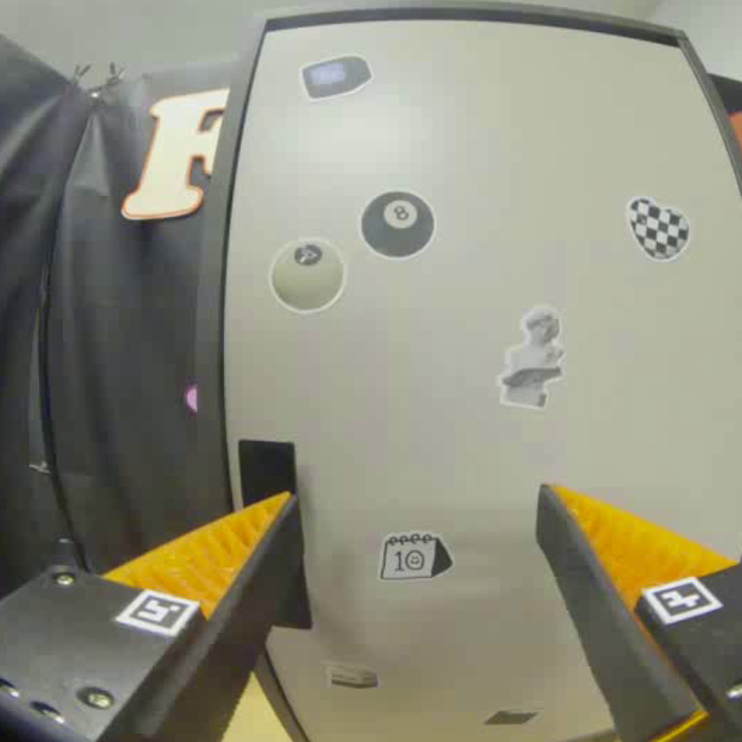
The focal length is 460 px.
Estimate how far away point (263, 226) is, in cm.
25.0
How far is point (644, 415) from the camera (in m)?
0.24
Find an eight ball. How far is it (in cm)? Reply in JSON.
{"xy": [398, 224], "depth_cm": 25.0}
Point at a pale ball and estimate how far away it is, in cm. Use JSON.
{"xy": [308, 276], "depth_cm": 24.6}
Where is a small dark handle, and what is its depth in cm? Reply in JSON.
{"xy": [266, 472], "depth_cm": 21.0}
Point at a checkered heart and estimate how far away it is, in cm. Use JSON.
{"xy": [658, 228], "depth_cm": 25.2}
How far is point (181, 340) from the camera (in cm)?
60.5
